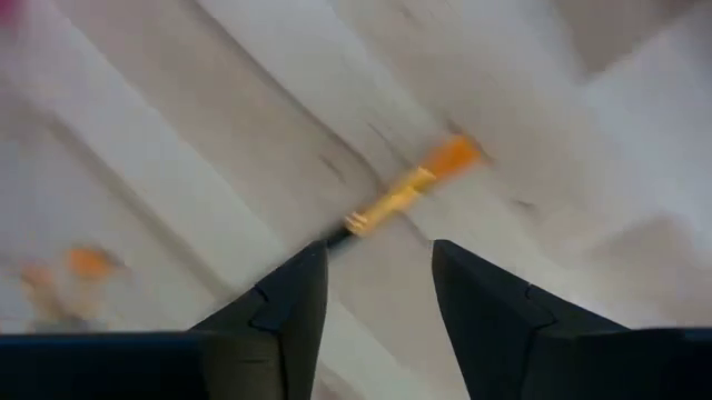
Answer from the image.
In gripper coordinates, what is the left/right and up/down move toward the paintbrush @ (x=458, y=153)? 3.0cm to the right and 2.2cm up
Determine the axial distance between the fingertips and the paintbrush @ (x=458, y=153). ~4.2cm
